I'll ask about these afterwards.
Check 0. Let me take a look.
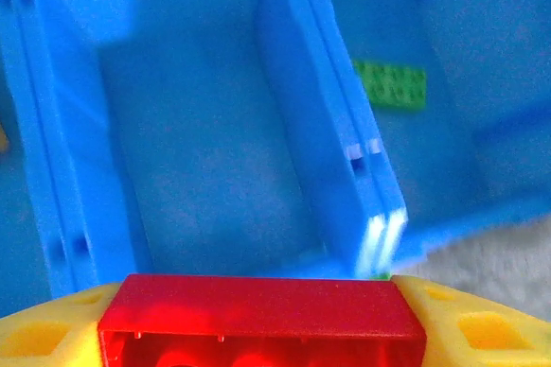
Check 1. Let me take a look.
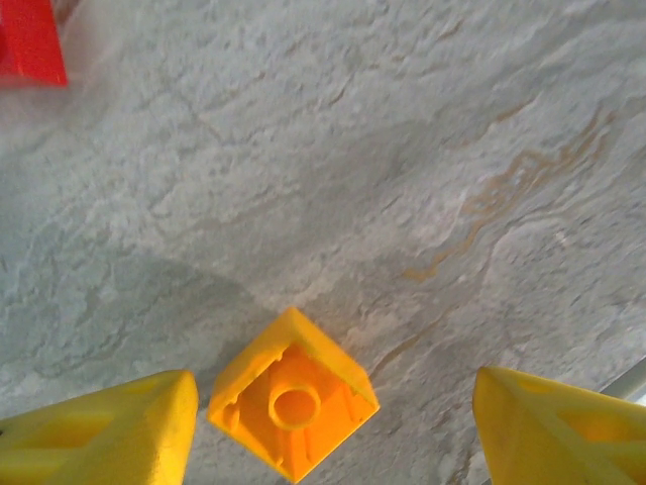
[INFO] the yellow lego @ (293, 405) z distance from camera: 10.5 centimetres
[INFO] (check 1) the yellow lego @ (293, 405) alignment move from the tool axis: 1.1 centimetres left; 1.2 centimetres down
